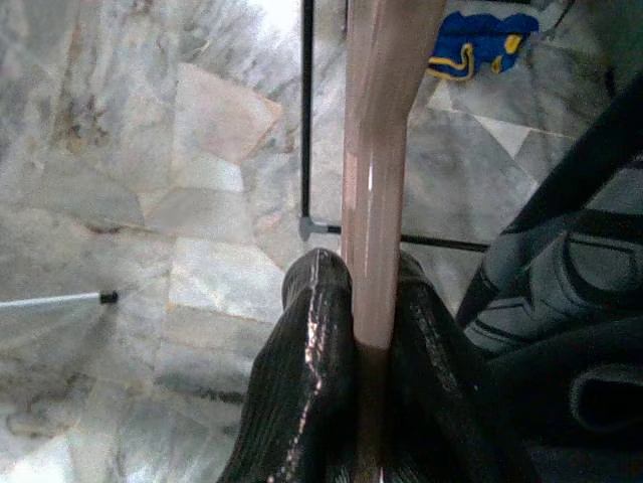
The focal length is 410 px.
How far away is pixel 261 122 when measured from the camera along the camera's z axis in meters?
0.982

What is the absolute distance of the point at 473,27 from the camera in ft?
3.370

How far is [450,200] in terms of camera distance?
0.886 m

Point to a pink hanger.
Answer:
[381,151]

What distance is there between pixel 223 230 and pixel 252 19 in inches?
25.01

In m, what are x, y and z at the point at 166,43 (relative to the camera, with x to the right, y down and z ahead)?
(-0.413, -0.520, 1.091)

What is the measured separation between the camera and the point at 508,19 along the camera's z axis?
1.036 meters

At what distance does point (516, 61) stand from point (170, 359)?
1066 mm

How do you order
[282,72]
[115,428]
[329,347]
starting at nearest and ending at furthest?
[329,347], [115,428], [282,72]

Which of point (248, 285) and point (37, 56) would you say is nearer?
point (248, 285)

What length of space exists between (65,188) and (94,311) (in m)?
0.305

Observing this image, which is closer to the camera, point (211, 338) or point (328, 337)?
point (328, 337)

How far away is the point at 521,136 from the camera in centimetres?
94.3

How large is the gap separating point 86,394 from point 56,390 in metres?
0.060

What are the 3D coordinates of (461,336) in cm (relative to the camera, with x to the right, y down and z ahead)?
(2.2, 1.5, 6.3)

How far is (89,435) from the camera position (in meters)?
0.740

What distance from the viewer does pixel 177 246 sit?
0.865 m

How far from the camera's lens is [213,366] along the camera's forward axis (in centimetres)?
77.3
